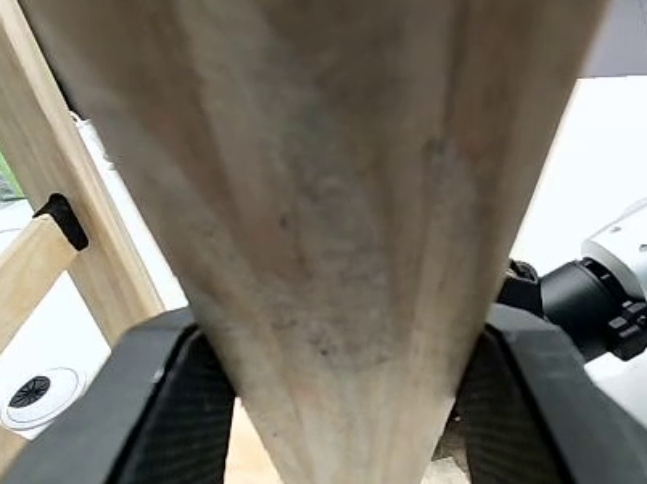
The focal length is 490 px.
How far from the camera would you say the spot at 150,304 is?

28cm from the camera.

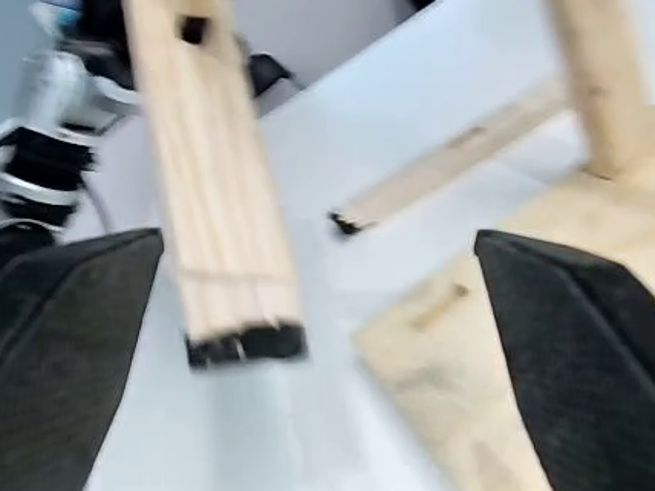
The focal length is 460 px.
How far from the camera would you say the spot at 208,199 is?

17cm from the camera.

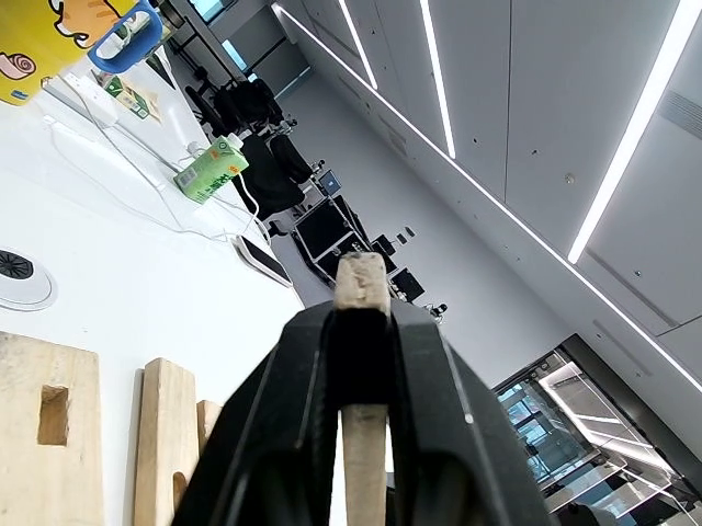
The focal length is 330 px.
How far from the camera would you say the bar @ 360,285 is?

8cm from the camera.

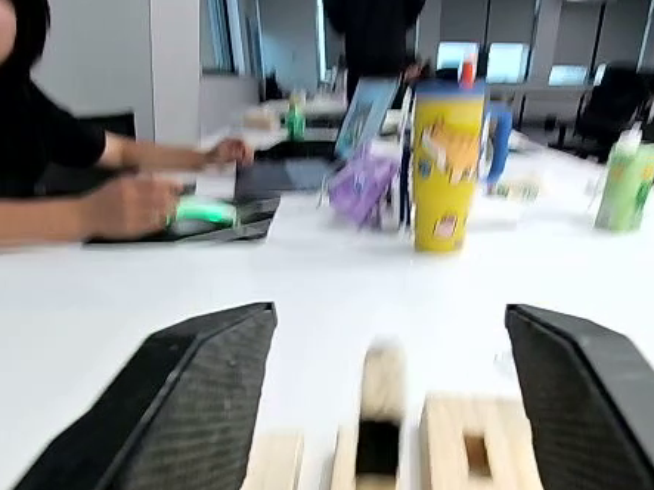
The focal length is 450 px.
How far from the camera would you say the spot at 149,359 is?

7cm from the camera.

